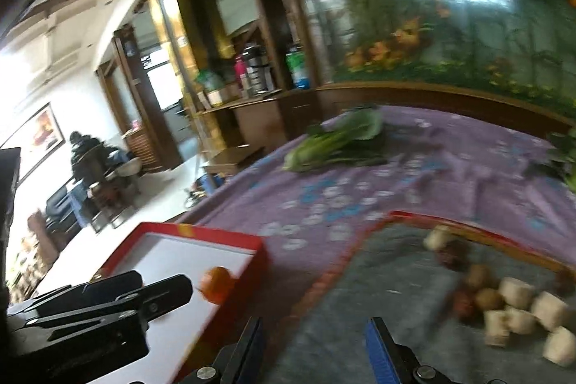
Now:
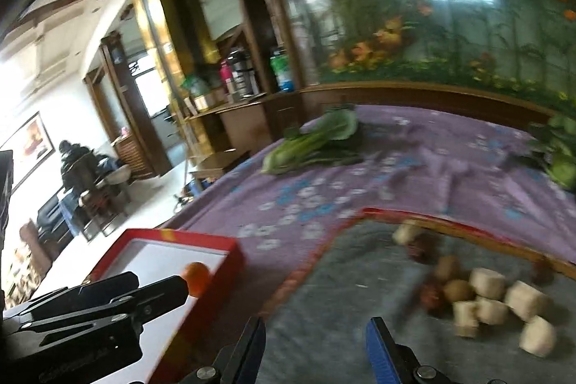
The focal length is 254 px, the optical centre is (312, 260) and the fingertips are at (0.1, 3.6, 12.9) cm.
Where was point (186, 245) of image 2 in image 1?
[205, 242]
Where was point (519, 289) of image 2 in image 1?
[546, 300]
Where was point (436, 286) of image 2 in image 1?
[468, 294]
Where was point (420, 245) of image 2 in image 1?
[452, 252]
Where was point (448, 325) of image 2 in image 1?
[479, 334]
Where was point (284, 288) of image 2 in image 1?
[314, 291]
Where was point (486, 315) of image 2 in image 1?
[516, 325]
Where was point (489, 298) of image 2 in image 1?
[518, 307]
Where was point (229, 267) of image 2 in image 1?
[253, 267]
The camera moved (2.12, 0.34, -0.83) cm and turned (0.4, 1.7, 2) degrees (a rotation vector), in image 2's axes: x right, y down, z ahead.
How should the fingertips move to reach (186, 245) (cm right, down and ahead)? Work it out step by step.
In image 1: (205, 242)
Lens distortion: too large to triangulate
Depth by eye ≈ 30.3 cm
Right of the camera ≈ -16.5 cm
Down from the camera ≈ -1.9 cm
From the fingertips = (right, down, depth) - fingertips = (-16.5, -1.9, 30.3) - (0.1, 3.6, 12.9) = (-16.6, -5.5, 17.4) cm
Between the fingers? no
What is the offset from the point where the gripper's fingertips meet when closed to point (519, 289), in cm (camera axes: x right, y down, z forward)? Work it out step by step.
In image 1: (546, 300)
Lens distortion: too large to triangulate
Depth by eye ≈ 15.1 cm
Right of the camera ≈ 16.5 cm
Down from the camera ≈ 2.4 cm
From the fingertips = (right, down, depth) - fingertips = (16.5, 2.4, 15.1) - (0.1, 3.6, 12.9) = (16.4, -1.2, 2.2) cm
Between the fingers? no
